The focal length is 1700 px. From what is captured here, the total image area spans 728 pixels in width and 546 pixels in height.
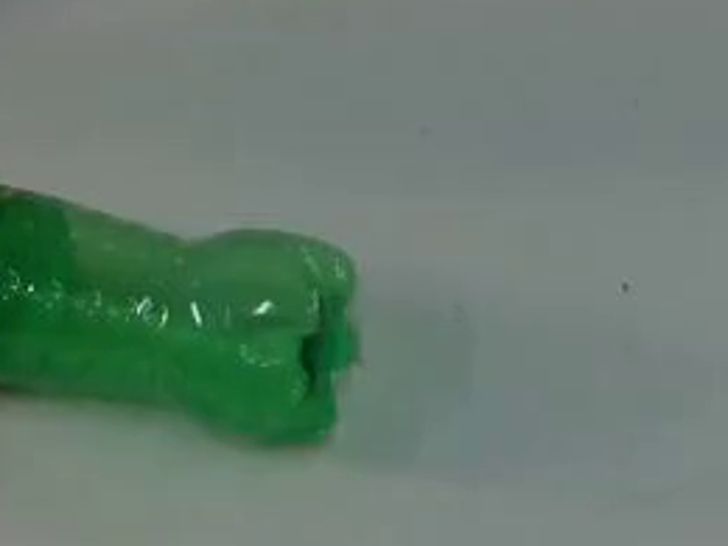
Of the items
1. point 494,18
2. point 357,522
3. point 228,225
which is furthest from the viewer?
point 494,18

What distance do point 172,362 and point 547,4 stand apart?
0.234 metres

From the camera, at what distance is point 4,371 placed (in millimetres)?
484

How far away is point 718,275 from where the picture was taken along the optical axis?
528mm

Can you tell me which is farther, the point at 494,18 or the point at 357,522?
the point at 494,18

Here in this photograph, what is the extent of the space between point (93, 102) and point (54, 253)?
0.140 m

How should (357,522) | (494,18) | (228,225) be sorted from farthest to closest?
(494,18) → (228,225) → (357,522)

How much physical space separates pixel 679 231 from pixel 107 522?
0.202 meters

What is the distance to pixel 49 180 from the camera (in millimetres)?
578

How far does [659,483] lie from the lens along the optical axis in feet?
1.551

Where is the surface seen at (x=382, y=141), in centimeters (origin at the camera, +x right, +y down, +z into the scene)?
(0.6, -4.4, 58.1)

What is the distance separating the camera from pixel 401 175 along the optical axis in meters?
0.570

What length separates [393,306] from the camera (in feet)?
1.730

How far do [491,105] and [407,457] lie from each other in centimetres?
15.7

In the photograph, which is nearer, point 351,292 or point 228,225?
point 351,292

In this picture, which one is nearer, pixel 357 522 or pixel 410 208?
pixel 357 522

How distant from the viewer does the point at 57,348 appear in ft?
1.560

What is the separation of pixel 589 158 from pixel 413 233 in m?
0.068

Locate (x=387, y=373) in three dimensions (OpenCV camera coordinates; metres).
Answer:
(0.007, 0.030, 0.508)

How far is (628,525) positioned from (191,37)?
0.262m

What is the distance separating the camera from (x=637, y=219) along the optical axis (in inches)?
21.54

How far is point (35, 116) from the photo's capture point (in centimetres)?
60.2

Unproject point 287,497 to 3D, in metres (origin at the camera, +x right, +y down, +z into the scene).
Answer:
(-0.022, 0.063, 0.478)
